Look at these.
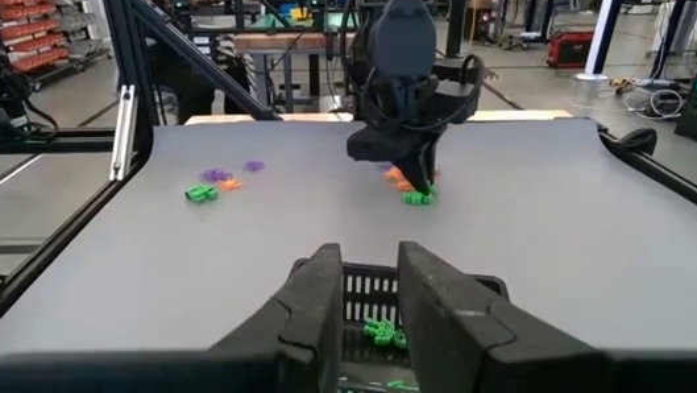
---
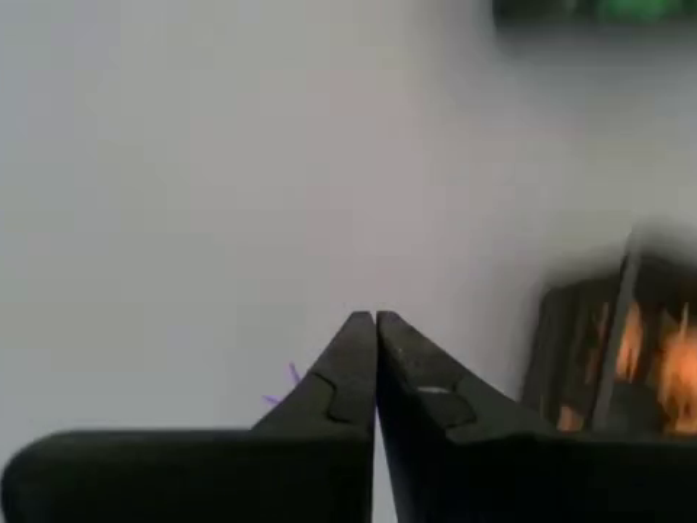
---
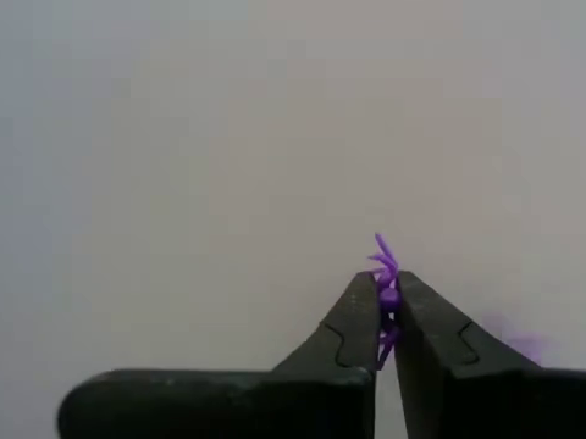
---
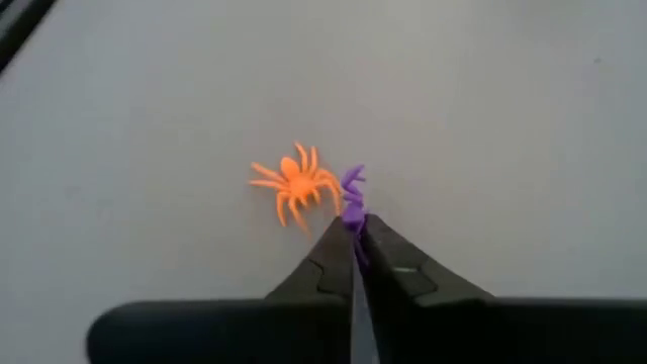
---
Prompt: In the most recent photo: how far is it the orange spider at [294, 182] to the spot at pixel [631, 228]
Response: around 4.9 inches

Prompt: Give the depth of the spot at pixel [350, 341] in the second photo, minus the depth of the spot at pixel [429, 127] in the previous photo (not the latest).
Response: -2.3 inches

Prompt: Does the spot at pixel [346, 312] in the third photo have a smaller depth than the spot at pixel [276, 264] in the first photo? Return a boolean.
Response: true

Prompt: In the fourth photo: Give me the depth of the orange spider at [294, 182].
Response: around 4.7 inches

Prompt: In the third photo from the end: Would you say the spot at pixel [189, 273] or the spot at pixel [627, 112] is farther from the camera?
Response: the spot at pixel [627, 112]

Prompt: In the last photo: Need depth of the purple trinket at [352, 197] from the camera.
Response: around 4.6 inches

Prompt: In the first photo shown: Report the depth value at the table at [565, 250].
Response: around 17.4 inches

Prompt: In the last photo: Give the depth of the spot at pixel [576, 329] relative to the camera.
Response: around 1.4 inches

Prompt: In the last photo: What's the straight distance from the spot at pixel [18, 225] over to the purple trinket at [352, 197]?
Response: around 4.4 inches

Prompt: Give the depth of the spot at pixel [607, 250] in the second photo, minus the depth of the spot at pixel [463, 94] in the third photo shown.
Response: 2.2 inches

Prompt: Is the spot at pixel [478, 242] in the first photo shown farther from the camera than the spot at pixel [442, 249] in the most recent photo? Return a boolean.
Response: true

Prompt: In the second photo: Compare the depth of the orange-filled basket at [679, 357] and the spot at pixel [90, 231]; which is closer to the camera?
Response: the spot at pixel [90, 231]

